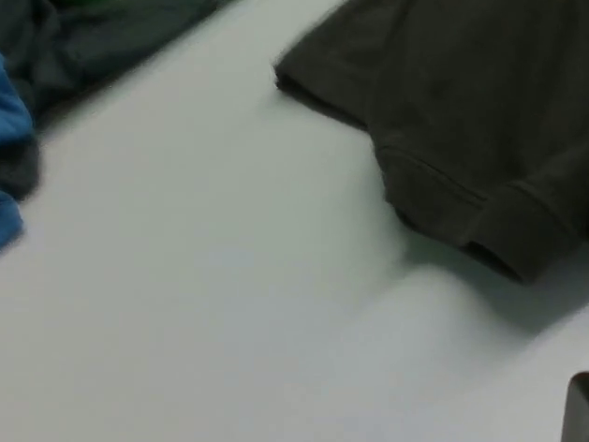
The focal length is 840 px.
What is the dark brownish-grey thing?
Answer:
It is a piece of cloth, probably a garment, with hemmed edges.
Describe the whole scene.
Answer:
A piece of dark cloth with folded, hem-like edges lies on a plain white surface at the upper right. More dark fabric and something bright blue are at the upper left, out of focus. A small part of a dark object shows at the lower right edge.
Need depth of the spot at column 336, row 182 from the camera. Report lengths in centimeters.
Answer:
37.4
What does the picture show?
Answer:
It shows dark fabric lying on a white surface, with more dark and blue material in the upper left corner.
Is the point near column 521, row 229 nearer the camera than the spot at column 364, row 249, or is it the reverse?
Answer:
point near column 521, row 229
